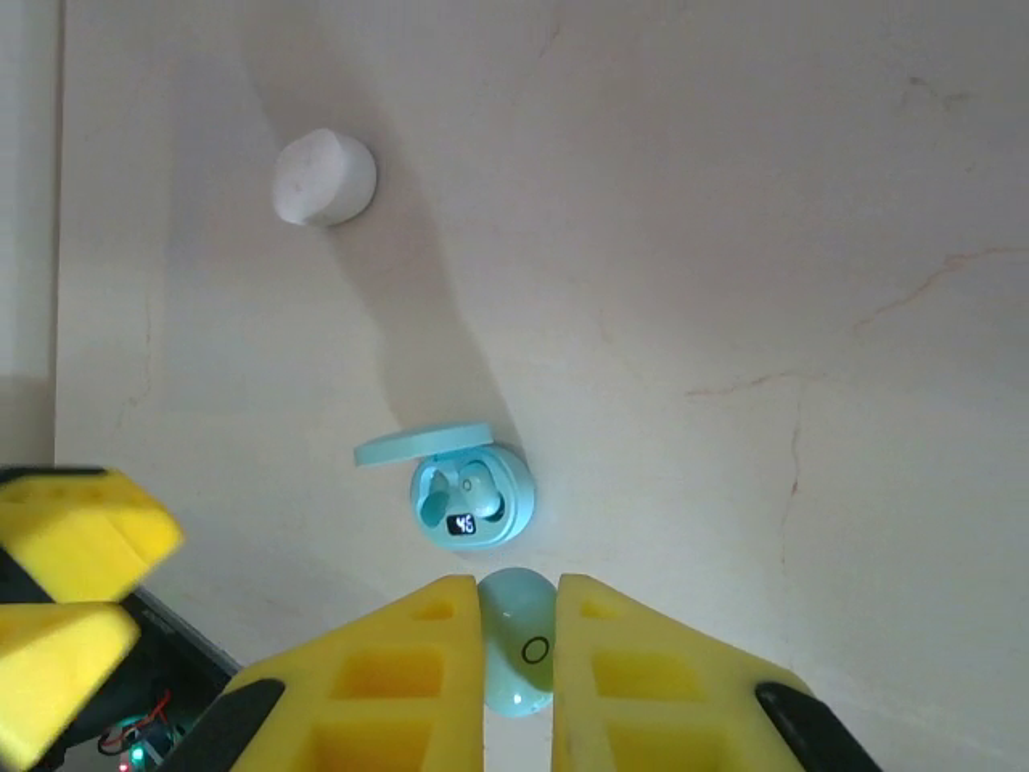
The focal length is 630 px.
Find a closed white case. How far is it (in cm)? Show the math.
Pixel: (325, 179)
Opposite edges: (324, 129), (324, 225)
Span in the image = 225 − 129 = 96 px
True span ≈ 4.4 cm
Distance = focal length × true span / span in the image = 630 × 4.4 / 96 = 28.9 cm
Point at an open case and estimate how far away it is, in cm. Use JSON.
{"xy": [470, 491], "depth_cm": 24.4}
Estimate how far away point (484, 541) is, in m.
0.248
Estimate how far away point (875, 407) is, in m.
0.179
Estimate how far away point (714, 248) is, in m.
0.207
